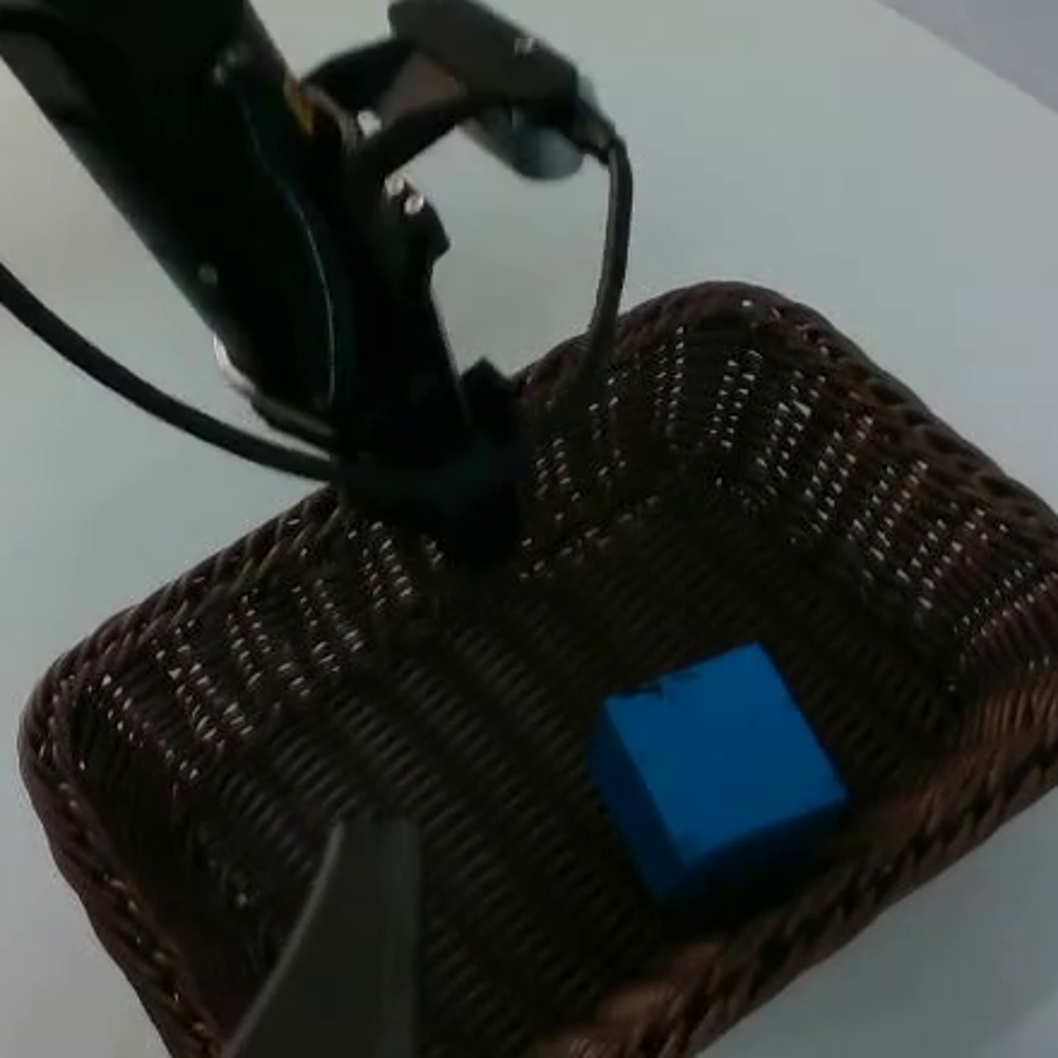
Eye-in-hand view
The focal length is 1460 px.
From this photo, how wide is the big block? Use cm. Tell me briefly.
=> 6.5 cm
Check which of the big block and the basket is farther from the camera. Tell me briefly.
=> The basket.
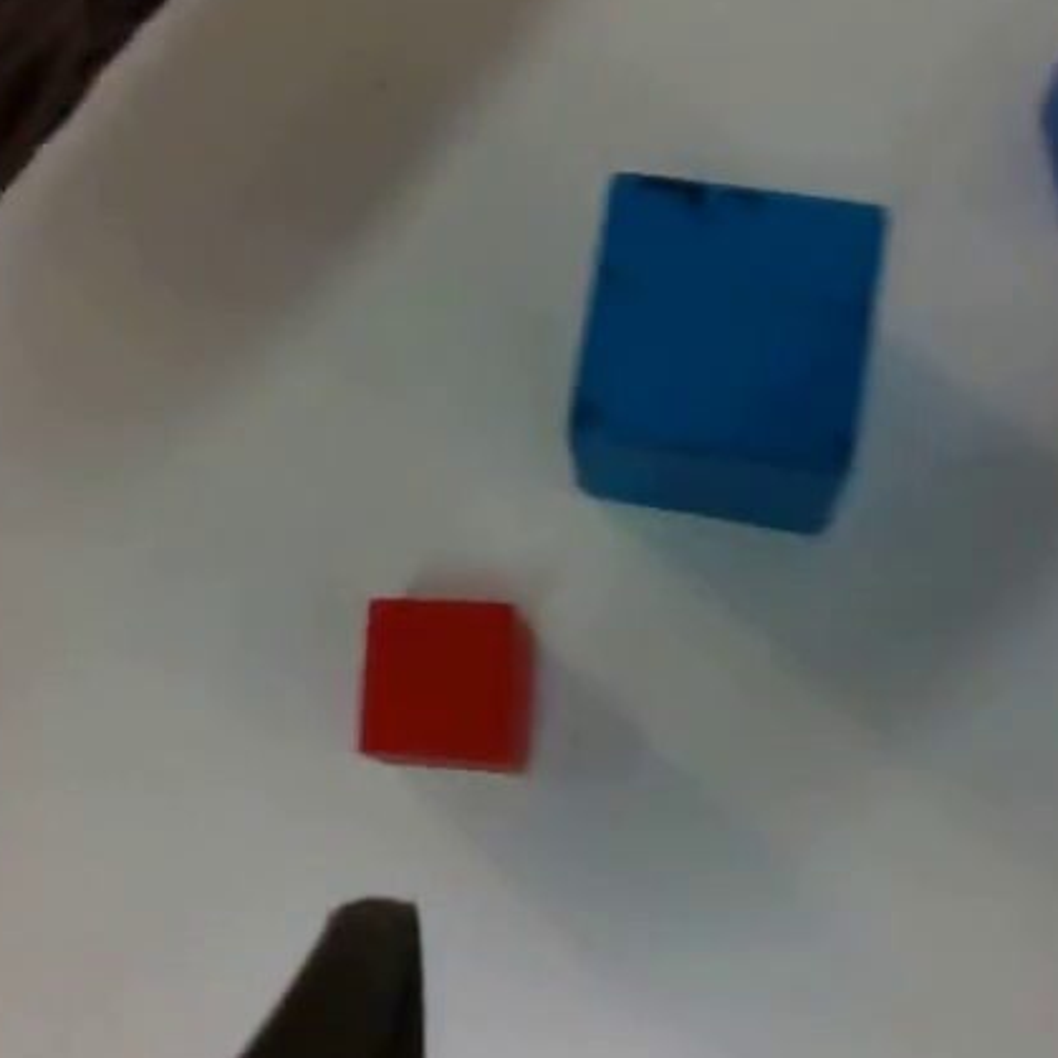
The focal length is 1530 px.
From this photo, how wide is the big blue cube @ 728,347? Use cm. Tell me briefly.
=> 5.0 cm
